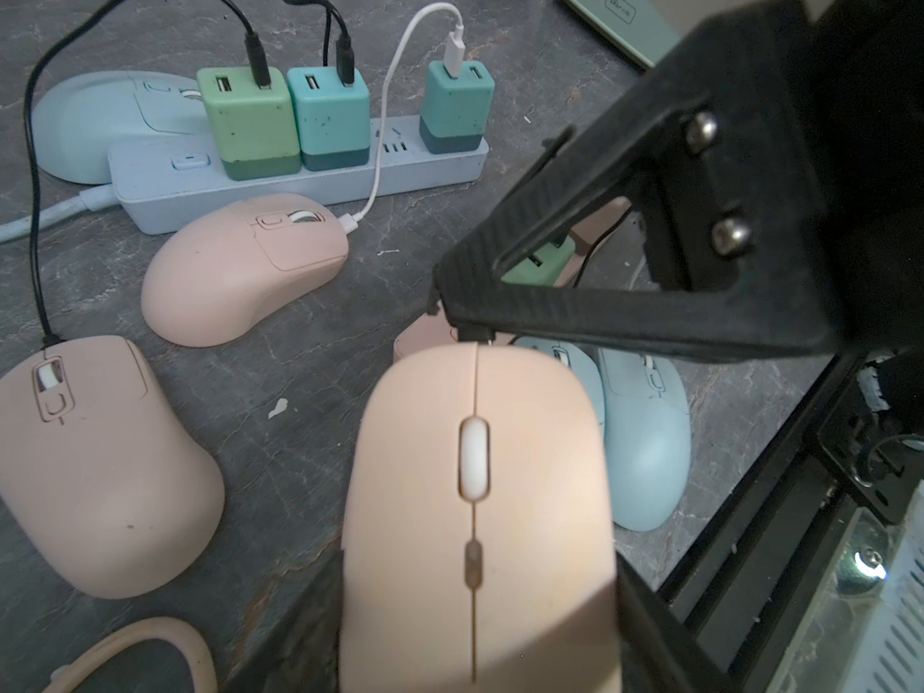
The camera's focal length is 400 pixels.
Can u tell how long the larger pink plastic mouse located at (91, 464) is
10.9cm.

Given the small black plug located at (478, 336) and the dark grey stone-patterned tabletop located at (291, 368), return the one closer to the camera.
The small black plug.

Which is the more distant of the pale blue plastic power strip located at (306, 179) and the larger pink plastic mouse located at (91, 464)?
The pale blue plastic power strip.

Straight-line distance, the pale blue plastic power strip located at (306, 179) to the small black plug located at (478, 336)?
19.9cm.

